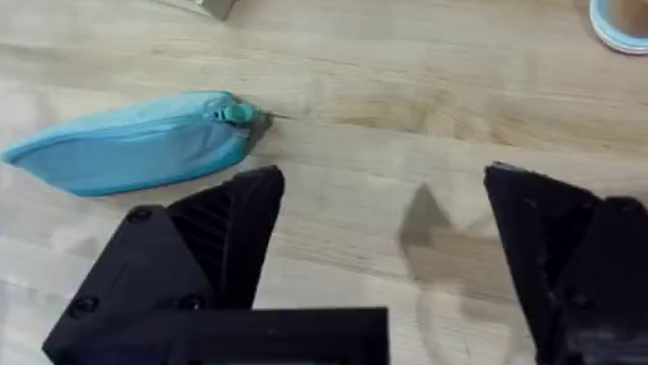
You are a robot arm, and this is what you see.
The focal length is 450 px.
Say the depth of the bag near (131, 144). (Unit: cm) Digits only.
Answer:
40
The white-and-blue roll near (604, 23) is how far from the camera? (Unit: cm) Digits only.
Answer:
38
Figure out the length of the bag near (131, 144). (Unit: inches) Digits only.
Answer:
10
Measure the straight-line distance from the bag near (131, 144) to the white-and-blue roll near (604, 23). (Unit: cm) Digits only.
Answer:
43
